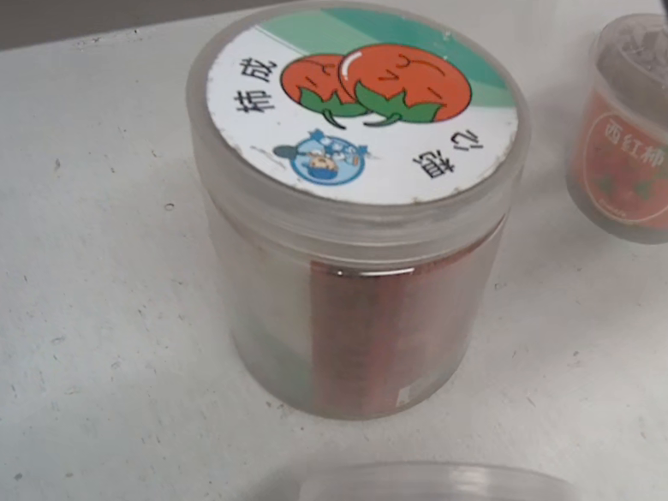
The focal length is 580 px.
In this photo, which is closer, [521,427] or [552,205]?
[521,427]

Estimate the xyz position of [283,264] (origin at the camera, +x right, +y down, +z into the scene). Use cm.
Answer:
(-1.0, 0.4, 13.7)

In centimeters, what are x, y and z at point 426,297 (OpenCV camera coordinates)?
(2.4, 1.2, 14.1)

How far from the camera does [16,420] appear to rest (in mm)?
183

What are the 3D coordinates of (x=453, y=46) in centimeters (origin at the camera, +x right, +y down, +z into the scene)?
(3.6, -5.4, 16.2)

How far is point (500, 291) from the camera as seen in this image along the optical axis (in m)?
0.21

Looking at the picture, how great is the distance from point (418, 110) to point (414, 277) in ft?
0.13

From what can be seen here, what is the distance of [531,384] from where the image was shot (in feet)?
0.62

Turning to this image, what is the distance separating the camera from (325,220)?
0.12m

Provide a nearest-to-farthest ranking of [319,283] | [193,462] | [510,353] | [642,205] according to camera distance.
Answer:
[319,283] → [193,462] → [510,353] → [642,205]

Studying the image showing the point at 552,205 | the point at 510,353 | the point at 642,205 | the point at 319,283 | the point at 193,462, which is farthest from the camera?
the point at 552,205

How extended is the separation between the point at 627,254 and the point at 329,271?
0.16 metres

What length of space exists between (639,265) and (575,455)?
0.09 m

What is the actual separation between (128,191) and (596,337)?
0.611 feet

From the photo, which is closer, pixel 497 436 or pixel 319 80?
pixel 319 80

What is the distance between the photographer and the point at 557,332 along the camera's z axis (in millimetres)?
204

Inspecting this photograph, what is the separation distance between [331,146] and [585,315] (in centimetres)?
13.2

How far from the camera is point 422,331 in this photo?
0.501 ft

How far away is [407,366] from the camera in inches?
6.45

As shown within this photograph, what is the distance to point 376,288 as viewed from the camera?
0.14 metres

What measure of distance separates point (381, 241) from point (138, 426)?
10.1 cm

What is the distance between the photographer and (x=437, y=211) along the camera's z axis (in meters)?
0.12
